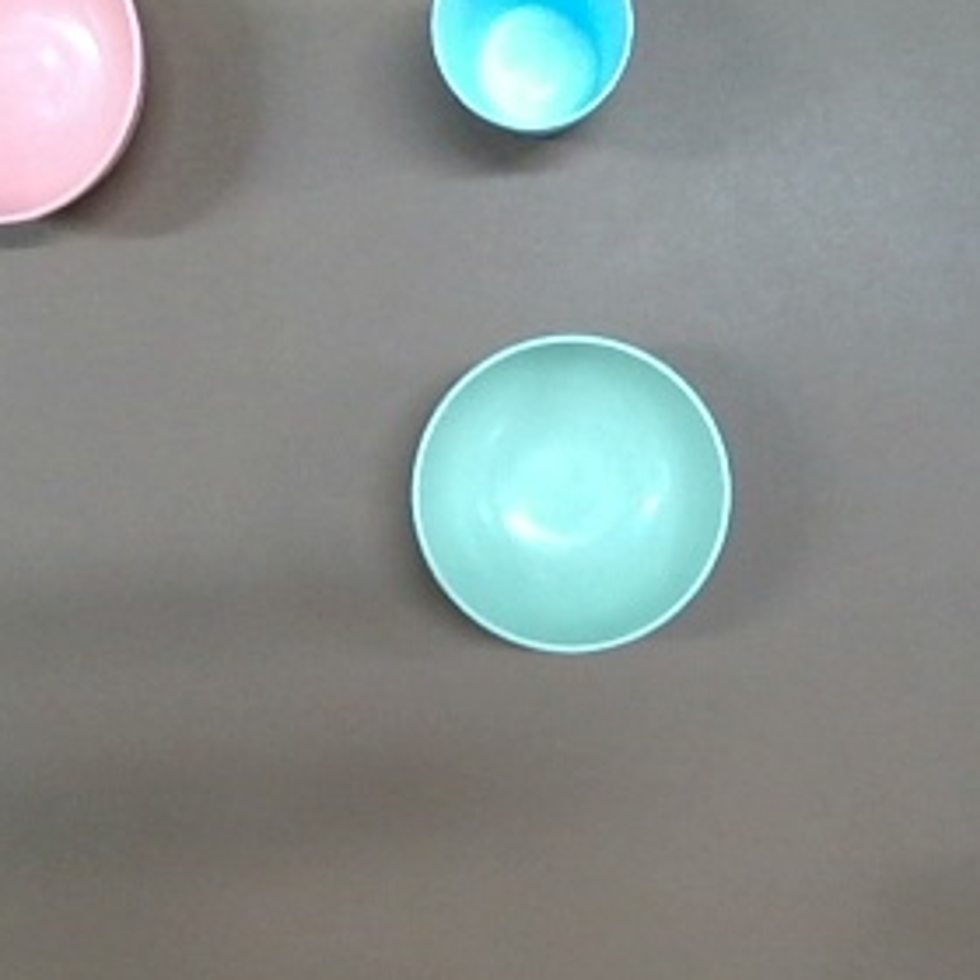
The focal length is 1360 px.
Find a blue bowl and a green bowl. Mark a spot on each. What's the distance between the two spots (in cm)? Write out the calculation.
Blue bowl: at (533, 5), depth ≈ 57.3 cm
Green bowl: at (572, 477), depth ≈ 61.7 cm
Difference in the image plane ≈ 19.8 cm
Depth difference = 61.7 - 57.3 = 4.4 cm
Distance = √(difference in the image plane² + depth difference²) = √(19.8² + 4.4²) = 20.3 cm
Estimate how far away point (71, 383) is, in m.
0.621
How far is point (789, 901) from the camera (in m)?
0.659
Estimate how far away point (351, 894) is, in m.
0.661
